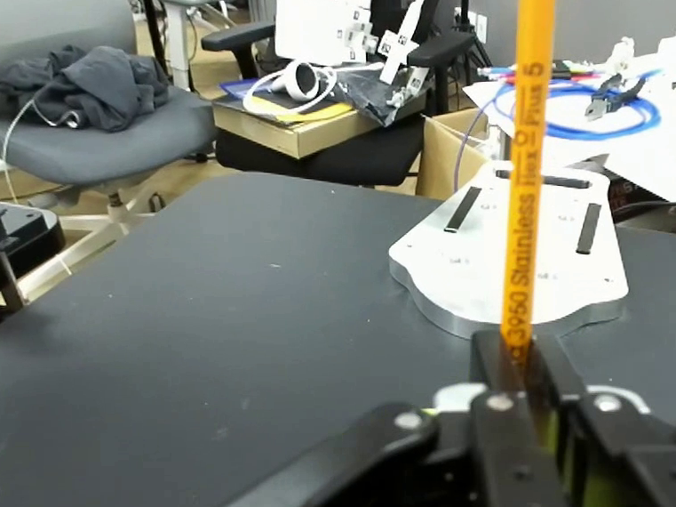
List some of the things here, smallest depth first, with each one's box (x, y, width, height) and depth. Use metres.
white metal plate: [389, 163, 239, 174]; 0.502 m
blue cable: [492, 80, 169, 61]; 0.916 m
cardboard box: [213, 96, 212, 63]; 1.448 m
cardboard box: [416, 109, 73, 91]; 1.510 m

